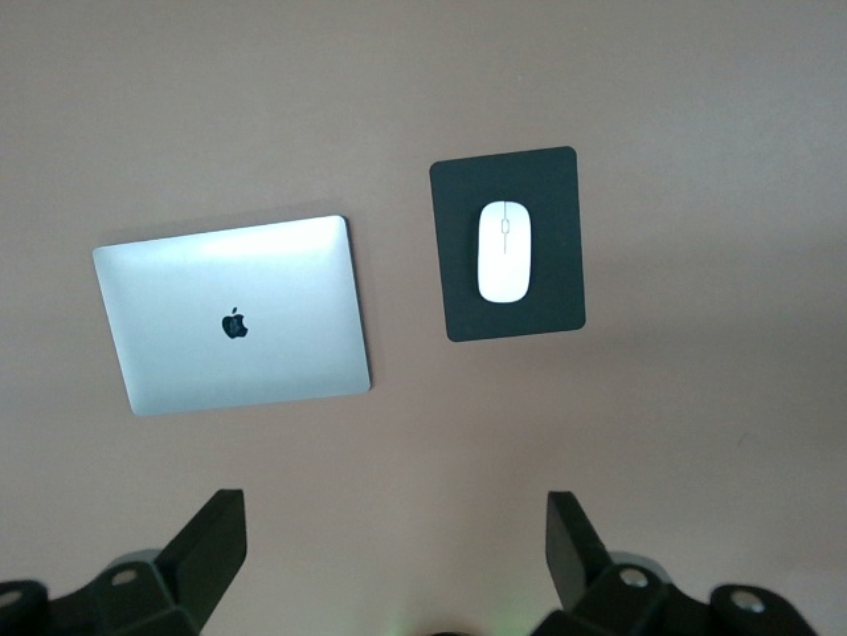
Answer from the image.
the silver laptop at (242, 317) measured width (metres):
0.21
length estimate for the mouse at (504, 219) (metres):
0.11
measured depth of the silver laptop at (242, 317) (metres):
0.61
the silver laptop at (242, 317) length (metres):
0.31
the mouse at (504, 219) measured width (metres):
0.06
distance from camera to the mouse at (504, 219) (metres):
0.56
